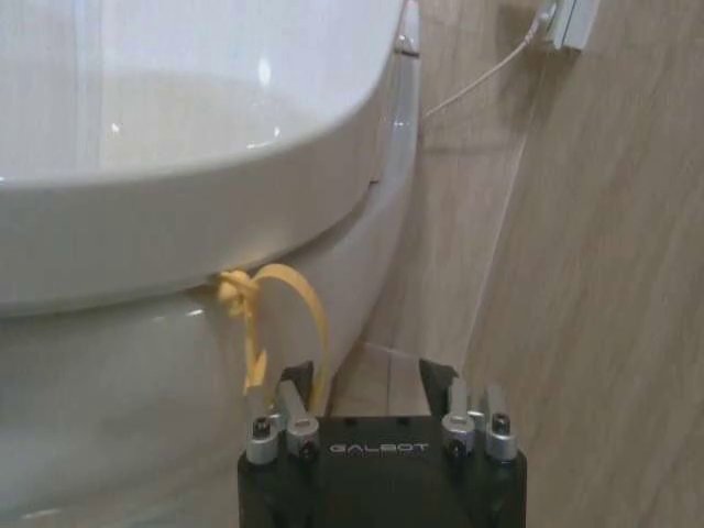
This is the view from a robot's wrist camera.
[request] is pixel column 11, row 318 behind pixel column 587, row 206 depth-wise
Yes or no?
[reply] no
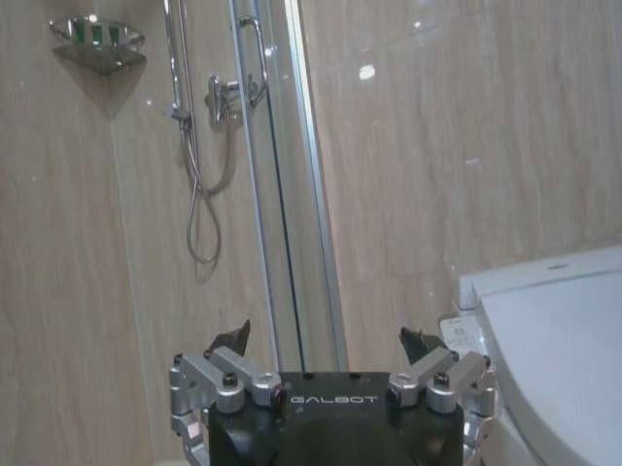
[request] is the lid at column 564, row 358 behind pixel column 166, row 298 depth-wise
Yes or no?
[reply] no
